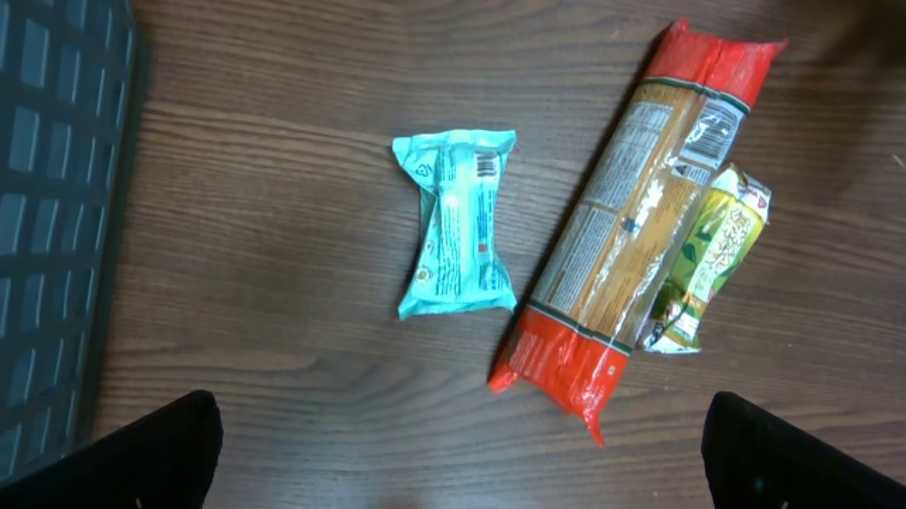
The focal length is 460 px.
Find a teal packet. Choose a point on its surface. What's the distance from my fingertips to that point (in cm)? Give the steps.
Where the fingertips would meet: at (450, 418), depth ≈ 9.5 cm
Teal packet: at (455, 160), depth ≈ 30.2 cm
Ahead = object depth − fingertip depth = 30.2 − 9.5 = 20.7 cm
Right of the fingertips ≈ 0.1 cm
Down from the fingertips ≈ -9.6 cm
Total distance = √(ahead² + right² + down²) = √(20.7² + 0.1² + (-9.6)²) = 22.8 cm
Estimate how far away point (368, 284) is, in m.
0.329
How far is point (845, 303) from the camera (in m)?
0.375
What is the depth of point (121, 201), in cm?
30.5
